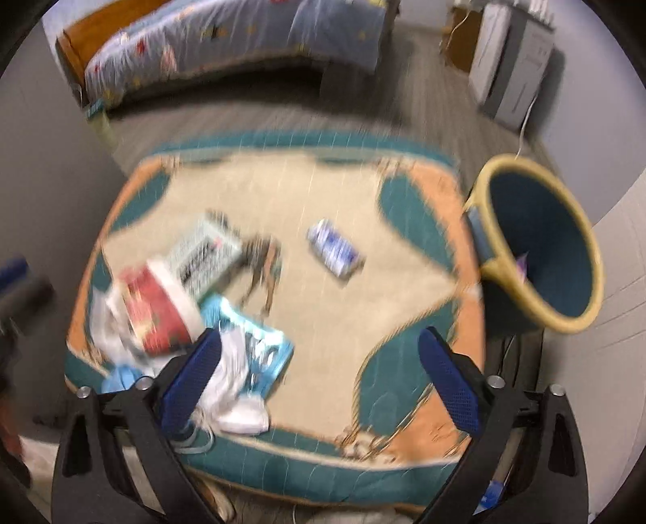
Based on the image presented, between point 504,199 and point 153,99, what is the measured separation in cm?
174.5

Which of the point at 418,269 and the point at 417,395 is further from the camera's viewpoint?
the point at 418,269

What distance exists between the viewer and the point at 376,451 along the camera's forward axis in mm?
151

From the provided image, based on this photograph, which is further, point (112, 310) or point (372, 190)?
point (372, 190)

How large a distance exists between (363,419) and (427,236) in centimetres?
18.4

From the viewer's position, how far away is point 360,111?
743 mm

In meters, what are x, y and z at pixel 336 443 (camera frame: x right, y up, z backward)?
(0.013, -0.142, -0.159)

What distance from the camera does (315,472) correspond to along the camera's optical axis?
14.6 centimetres

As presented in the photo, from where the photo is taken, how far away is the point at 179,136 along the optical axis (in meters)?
0.758

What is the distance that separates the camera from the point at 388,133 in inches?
26.83

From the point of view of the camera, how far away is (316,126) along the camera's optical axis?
0.706 m

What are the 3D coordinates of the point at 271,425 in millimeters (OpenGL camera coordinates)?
(-40, -134, -172)

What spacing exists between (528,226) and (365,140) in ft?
1.083

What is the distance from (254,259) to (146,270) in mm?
113

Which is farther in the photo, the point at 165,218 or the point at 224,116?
the point at 224,116

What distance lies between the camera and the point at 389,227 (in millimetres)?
246

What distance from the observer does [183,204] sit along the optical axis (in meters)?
0.287

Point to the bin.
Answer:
(541, 246)
